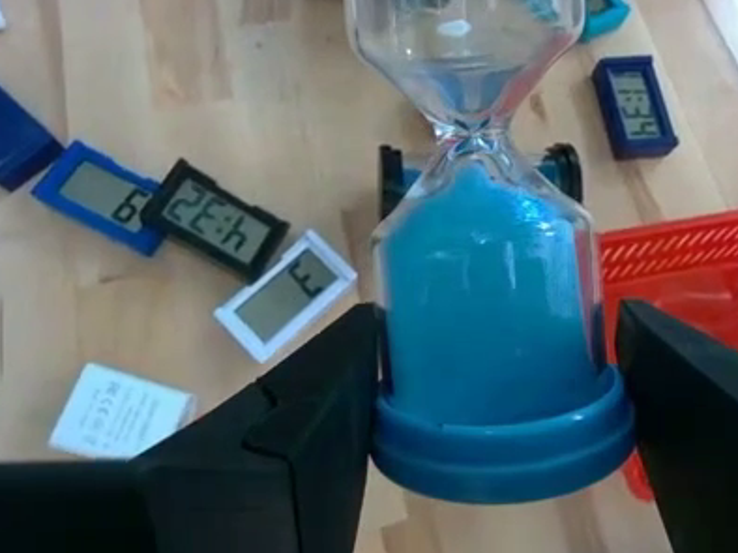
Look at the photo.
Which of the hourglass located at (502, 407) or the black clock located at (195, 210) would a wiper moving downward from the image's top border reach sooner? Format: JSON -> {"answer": "the black clock"}
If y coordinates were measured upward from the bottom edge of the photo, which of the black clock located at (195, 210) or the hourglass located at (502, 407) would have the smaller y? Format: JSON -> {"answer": "the hourglass"}
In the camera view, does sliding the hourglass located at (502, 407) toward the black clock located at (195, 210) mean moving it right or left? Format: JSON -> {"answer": "left"}
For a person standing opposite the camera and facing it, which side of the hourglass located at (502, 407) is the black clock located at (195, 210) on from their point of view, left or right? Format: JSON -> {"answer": "right"}
